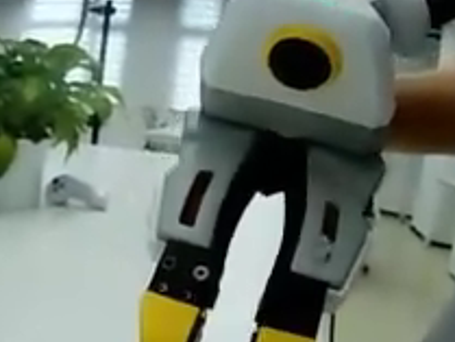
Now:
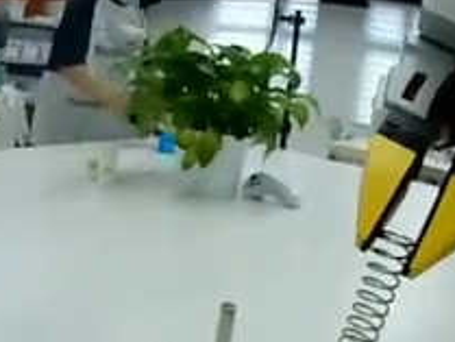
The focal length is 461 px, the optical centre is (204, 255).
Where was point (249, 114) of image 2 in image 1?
[45, 113]
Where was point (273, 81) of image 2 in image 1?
[71, 75]
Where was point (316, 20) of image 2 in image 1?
[130, 11]
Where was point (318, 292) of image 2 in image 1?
[128, 310]
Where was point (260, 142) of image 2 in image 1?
[60, 142]
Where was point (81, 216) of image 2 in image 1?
out of view
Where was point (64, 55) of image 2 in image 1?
out of view
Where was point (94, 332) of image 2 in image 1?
out of view
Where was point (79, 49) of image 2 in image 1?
out of view
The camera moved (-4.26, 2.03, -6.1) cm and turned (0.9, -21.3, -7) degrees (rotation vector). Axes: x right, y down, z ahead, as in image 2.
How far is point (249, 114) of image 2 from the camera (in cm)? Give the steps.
In image 1: (45, 113)
Lens distortion: too large to triangulate
Depth ~ 84.3 cm
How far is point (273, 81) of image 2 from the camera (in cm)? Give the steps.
In image 1: (71, 75)
Lens distortion: too large to triangulate
Depth ~ 86.0 cm
